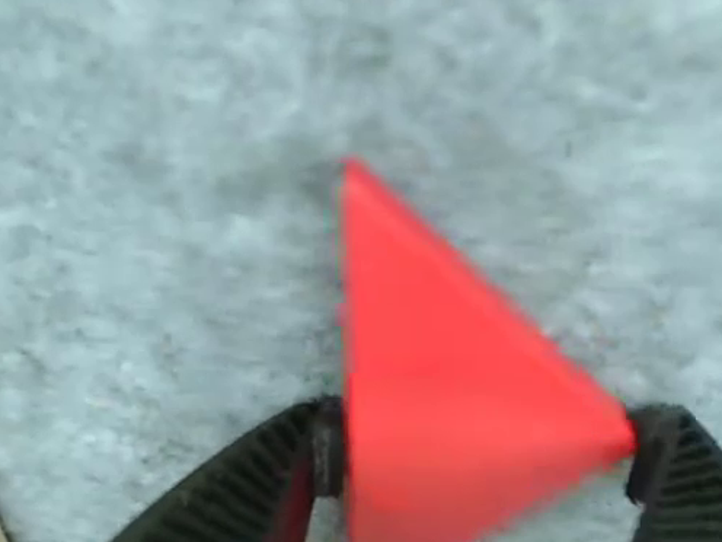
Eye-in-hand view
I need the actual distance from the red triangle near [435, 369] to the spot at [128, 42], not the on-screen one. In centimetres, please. 6.0 centimetres
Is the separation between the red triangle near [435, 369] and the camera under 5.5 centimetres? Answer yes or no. No
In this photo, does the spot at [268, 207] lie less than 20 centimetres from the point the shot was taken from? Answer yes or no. Yes
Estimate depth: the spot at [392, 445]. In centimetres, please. 10.4 centimetres
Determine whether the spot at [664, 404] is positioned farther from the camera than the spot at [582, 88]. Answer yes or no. Yes
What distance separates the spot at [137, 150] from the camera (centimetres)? 9.1 centimetres
